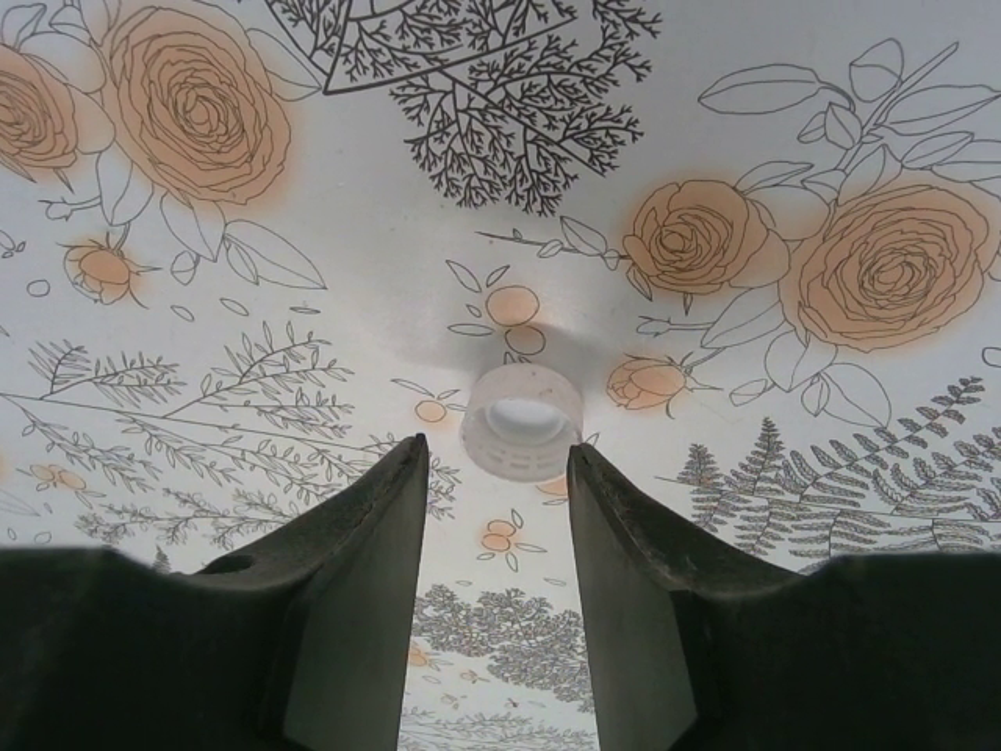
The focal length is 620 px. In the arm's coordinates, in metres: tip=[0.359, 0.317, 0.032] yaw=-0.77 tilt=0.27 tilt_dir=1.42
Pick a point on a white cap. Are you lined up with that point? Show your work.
White cap: pixel (524, 420)
Spot straight below the gripper: (502, 426)
Offset right in the image ≈ 0.005 m
Offset up in the image ≈ 0.001 m
Image right, in the arm's axes = (cos(yaw), sin(yaw)) = (cos(-0.77), sin(-0.77)) = (0.718, -0.696)
Image up, in the arm's axes = (-sin(yaw), cos(yaw)) = (0.696, 0.718)
Move = offset right * image right + offset up * image up = 0.005 * (0.718, -0.696) + 0.001 * (0.696, 0.718) = (0.004, -0.003) m
Target = tip + move = (0.359, 0.317) + (0.004, -0.003) = (0.363, 0.314) m
Length of the move = sqrt(0.004^2 + (-0.003)^2) = 0.005 m
Lined up (within 0.02 m)? 0.005 < 0.02, so yes
